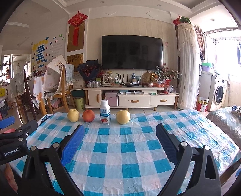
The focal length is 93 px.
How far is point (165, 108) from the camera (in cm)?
170.6
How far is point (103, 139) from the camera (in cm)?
37.9
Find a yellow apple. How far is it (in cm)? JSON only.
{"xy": [73, 115], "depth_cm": 48.5}
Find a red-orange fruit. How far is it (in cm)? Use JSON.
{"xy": [88, 115], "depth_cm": 49.9}
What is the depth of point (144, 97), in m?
1.564
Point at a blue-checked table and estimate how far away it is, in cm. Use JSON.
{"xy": [128, 151], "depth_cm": 31.6}
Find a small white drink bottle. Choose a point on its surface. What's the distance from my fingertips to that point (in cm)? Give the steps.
Where the fingertips would meet: pixel (122, 125), depth ≈ 12.9 cm
Small white drink bottle: pixel (105, 112), depth ≈ 47.7 cm
Ahead = object depth - fingertip depth = 47.7 - 12.9 = 34.8 cm
Right of the fingertips ≈ -8.5 cm
Down from the fingertips ≈ 2.7 cm
Straight-line distance = √(ahead² + right² + down²) = √(34.8² + (-8.5)² + 2.7²) = 35.9 cm
